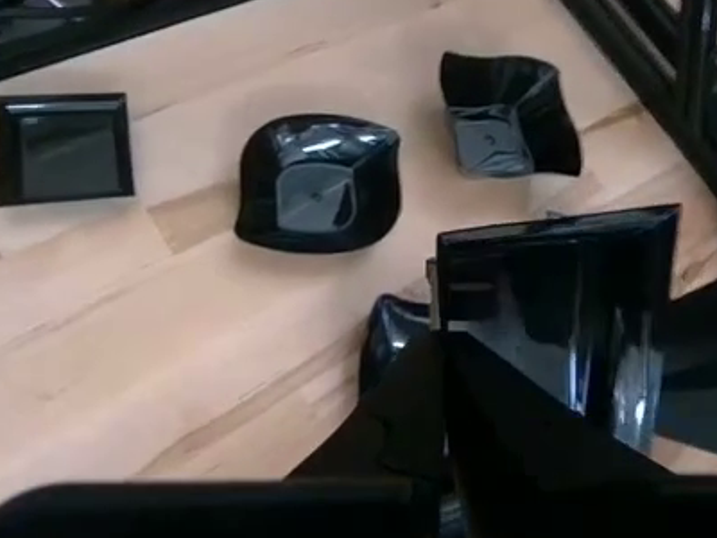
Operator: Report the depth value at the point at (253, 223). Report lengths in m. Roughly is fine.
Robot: 0.31 m
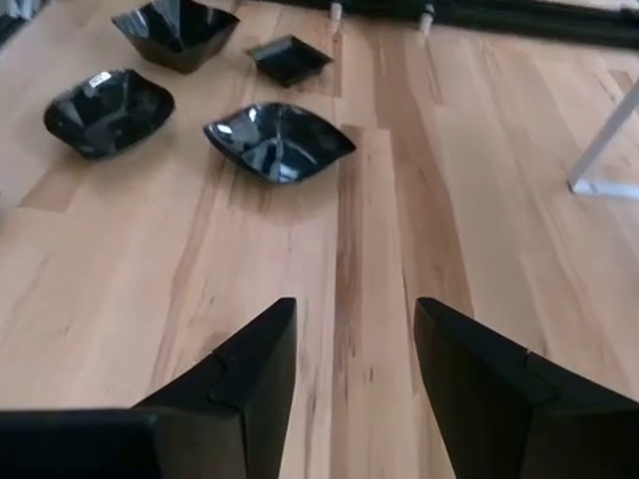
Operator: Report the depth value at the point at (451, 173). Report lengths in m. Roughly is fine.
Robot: 0.35 m
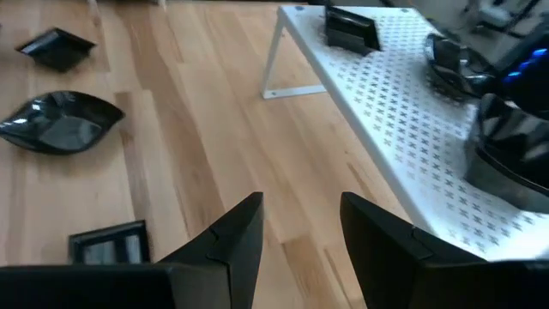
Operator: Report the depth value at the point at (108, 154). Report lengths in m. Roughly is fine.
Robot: 0.31 m
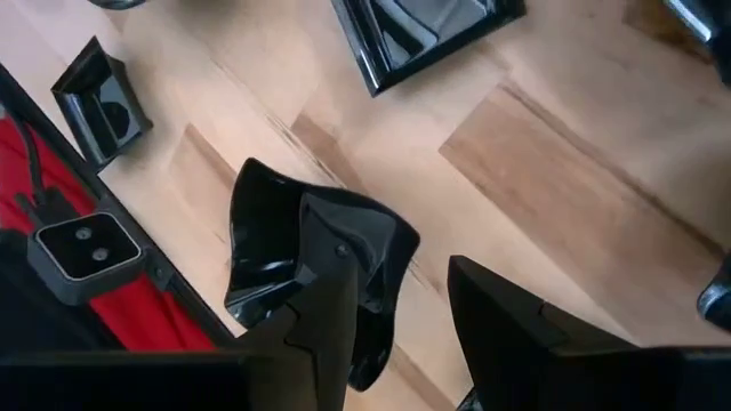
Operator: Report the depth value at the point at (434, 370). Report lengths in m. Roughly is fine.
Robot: 0.19 m
